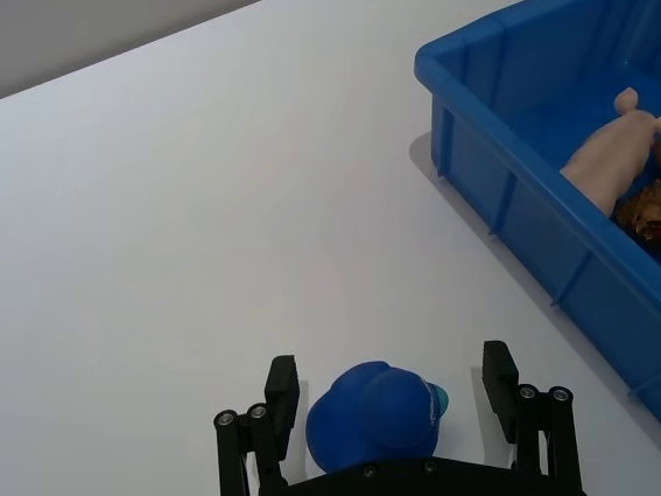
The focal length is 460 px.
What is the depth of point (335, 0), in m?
0.37
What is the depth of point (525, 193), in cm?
18.7
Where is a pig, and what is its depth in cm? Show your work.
Pixel: (606, 152)
Edges: (599, 130), (643, 164)
Span in pixels = √((643 − 599)² + (164 − 130)²) = 56 px
True span ≈ 2.5 cm
Depth = focal length × true span / span in pixels = 460 × 2.5 / 56 = 20.5 cm
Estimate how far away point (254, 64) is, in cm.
32.3
